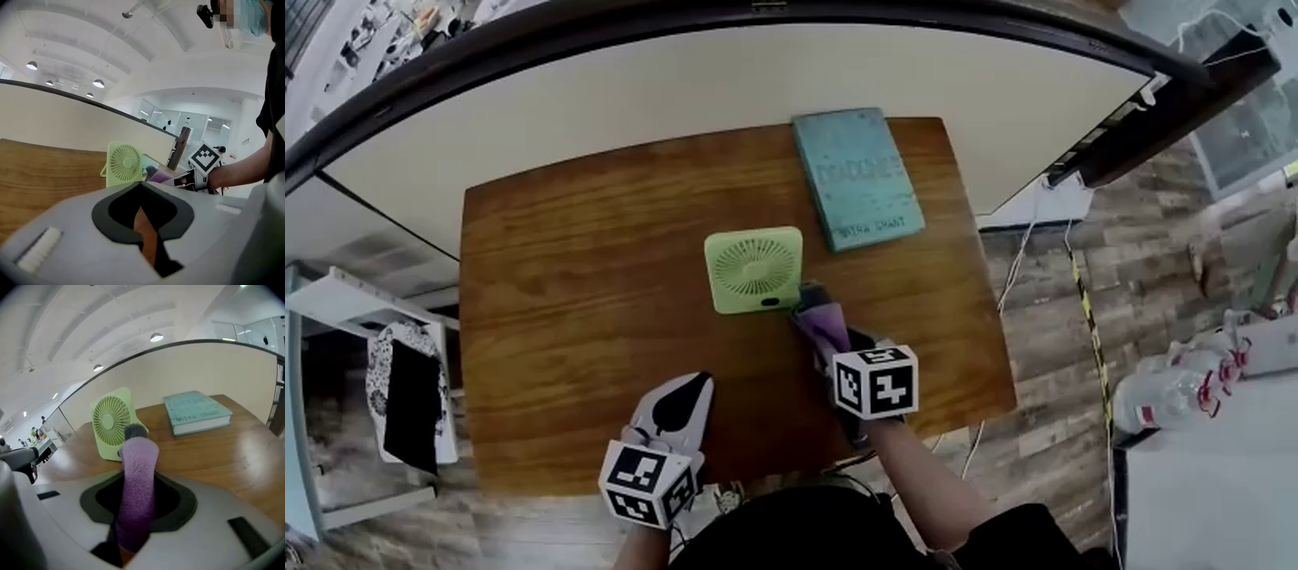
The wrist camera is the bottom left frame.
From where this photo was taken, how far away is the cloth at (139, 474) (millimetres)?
About 77mm.
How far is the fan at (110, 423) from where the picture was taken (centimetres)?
About 17.9cm.
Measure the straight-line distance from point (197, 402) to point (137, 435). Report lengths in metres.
About 0.244m.
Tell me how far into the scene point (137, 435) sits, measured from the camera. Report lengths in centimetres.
About 11.8cm.
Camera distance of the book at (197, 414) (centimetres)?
About 19.7cm.
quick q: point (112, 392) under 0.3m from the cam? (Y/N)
Y.
